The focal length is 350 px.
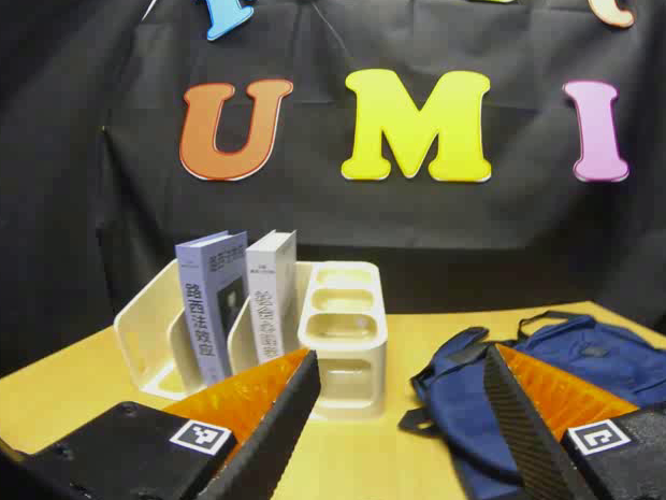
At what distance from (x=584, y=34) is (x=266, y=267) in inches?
37.37

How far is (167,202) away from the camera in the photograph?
2.657 feet

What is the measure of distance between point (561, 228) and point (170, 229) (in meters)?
0.962

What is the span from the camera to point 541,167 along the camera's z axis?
0.640m

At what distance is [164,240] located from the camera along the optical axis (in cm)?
82.5

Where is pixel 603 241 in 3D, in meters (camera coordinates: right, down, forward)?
(0.639, -0.002, 0.628)

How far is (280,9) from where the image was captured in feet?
2.333

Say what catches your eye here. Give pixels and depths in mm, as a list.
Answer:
- white book (270, 289): 365 mm
- grey-blue book (213, 299): 383 mm

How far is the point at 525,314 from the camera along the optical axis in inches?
26.07

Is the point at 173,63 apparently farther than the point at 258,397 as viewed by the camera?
Yes

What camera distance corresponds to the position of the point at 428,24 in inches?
25.53

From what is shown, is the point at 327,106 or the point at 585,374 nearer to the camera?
the point at 585,374

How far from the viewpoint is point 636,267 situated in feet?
1.742

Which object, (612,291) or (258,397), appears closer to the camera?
(258,397)

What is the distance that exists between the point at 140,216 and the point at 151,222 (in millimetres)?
48

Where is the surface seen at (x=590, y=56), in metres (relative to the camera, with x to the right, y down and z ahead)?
(0.620, -0.545, 0.531)

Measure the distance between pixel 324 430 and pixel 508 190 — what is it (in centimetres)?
64.8

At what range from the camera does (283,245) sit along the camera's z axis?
41.0 cm
